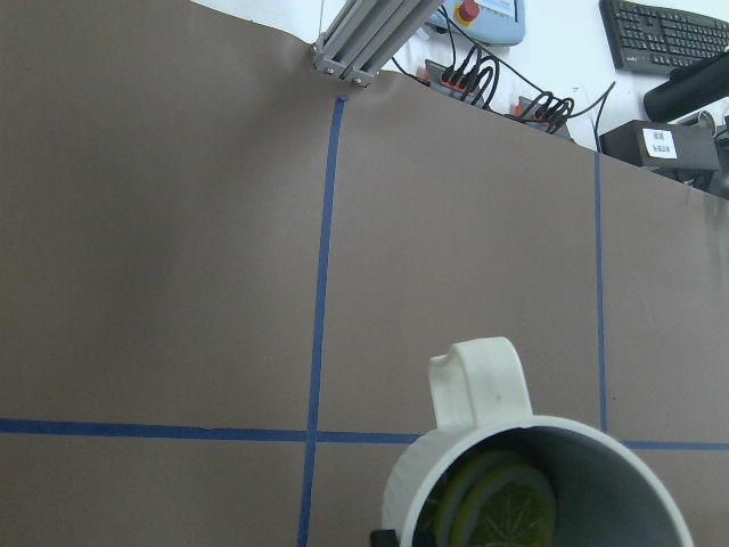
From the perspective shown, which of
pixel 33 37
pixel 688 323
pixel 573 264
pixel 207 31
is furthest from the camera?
pixel 688 323

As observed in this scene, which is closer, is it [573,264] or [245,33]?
[245,33]

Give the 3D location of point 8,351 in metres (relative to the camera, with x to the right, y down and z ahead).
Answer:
(-0.267, 0.056, 0.396)

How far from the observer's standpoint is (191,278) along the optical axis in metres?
0.466

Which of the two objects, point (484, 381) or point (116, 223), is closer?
point (484, 381)

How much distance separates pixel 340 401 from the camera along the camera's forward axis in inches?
20.05

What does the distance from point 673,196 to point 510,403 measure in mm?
762

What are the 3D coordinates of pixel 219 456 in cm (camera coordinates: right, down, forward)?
(-12.4, 15.3, 45.1)

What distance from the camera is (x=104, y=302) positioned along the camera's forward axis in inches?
16.97

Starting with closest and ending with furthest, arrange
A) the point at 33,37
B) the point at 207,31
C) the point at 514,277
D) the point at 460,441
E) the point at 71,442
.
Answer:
the point at 460,441
the point at 71,442
the point at 33,37
the point at 207,31
the point at 514,277

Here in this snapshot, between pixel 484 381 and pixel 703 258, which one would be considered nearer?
pixel 484 381

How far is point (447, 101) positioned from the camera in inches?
25.10

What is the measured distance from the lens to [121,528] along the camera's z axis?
1.340 feet

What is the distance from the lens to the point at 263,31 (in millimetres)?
538

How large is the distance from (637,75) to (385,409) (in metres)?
0.864

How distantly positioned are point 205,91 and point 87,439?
12.64 inches

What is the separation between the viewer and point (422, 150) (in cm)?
60.8

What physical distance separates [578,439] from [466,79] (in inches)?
24.82

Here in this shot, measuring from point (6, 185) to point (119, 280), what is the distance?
11.1 centimetres

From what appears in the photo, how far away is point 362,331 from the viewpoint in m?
0.534

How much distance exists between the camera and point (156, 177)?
46.7cm

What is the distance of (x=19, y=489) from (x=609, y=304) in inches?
26.60

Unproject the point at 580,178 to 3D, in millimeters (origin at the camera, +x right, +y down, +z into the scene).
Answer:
(295, -135, 726)
